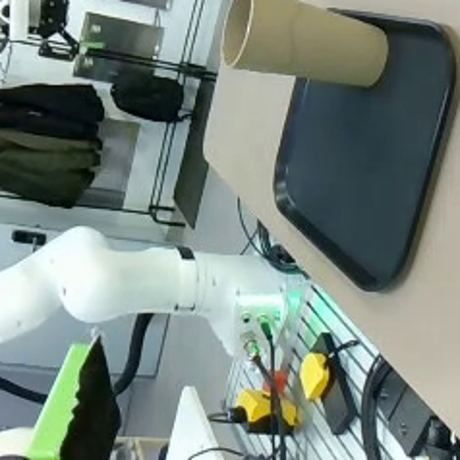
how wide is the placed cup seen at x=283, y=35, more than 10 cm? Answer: No
